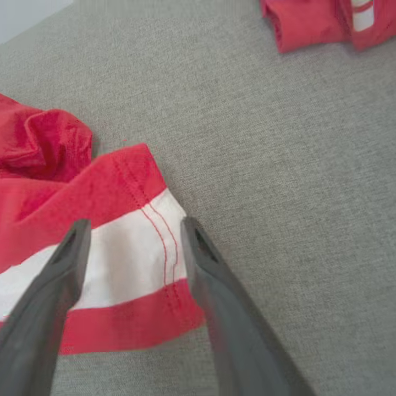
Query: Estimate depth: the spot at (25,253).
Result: 136 mm
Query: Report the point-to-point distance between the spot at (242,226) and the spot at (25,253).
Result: 124 mm
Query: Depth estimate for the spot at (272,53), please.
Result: 200 mm
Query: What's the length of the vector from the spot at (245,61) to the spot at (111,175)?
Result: 132 mm
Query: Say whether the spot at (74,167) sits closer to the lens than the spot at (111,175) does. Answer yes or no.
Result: No
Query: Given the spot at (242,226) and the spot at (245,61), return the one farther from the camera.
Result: The spot at (245,61)
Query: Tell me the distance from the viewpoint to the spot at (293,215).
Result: 157 mm
